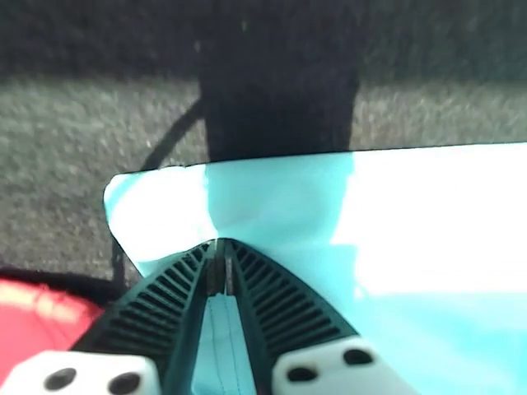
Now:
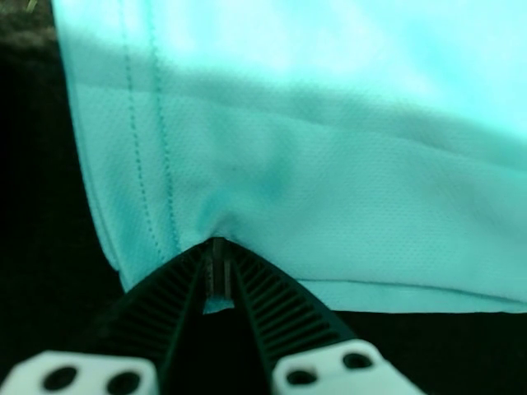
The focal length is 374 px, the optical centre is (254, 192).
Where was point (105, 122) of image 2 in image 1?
hidden
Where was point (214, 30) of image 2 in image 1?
hidden
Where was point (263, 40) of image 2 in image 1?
hidden
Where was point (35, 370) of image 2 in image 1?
on the gripper
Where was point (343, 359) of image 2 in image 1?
on the gripper
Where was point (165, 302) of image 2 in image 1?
on the gripper
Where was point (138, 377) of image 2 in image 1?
on the gripper
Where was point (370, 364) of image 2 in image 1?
on the gripper
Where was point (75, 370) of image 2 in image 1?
on the gripper
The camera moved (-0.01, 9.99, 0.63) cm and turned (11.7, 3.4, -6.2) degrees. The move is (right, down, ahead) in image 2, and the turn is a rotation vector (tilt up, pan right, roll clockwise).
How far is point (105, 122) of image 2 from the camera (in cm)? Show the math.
In image 1: hidden, so can't triangulate
Depth ≈ 10.7 cm
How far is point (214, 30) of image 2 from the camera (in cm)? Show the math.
In image 1: hidden, so can't triangulate
Depth ≈ 10.5 cm
